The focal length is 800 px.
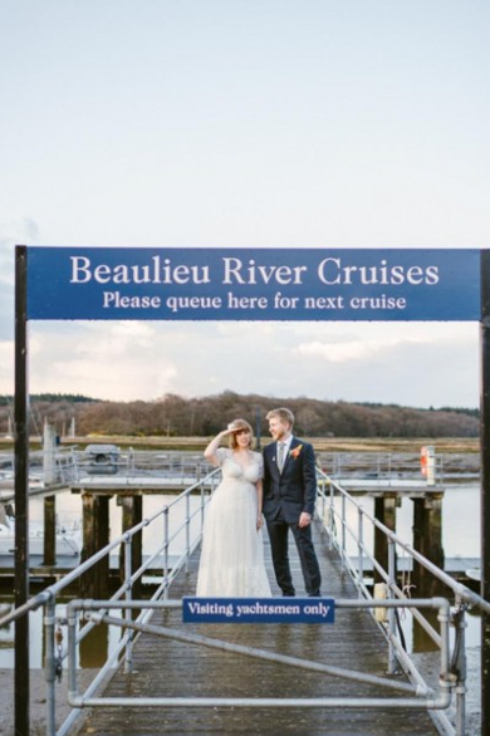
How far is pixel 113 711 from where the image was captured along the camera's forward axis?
460 cm

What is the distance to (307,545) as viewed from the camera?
680cm

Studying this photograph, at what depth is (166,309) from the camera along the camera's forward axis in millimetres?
4191

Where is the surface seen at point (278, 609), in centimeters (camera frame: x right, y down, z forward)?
(16, 117, 385)

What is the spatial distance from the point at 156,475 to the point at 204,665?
20.6 metres

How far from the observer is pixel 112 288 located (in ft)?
13.7

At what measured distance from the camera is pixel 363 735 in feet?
14.0

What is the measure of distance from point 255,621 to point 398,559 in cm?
2085

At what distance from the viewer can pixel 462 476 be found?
249 feet

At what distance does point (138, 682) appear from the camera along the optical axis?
16.8ft

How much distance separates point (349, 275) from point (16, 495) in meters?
2.04

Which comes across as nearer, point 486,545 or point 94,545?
point 486,545

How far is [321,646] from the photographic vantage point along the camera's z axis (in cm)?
594

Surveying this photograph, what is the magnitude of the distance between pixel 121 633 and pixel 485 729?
12965mm

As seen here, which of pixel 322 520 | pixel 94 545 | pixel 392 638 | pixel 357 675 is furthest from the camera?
pixel 94 545

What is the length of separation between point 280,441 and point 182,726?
108 inches

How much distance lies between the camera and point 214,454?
265 inches

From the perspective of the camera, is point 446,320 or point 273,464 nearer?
point 446,320

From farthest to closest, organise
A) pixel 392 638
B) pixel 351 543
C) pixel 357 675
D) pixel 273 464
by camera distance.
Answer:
pixel 351 543 → pixel 273 464 → pixel 392 638 → pixel 357 675

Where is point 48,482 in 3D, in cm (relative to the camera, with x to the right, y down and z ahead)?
(-585, 342, 2384)

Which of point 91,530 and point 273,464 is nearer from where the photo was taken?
point 273,464

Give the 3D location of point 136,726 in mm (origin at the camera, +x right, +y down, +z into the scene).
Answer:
(-598, 1971, 4352)

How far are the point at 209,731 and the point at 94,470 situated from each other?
31967 millimetres
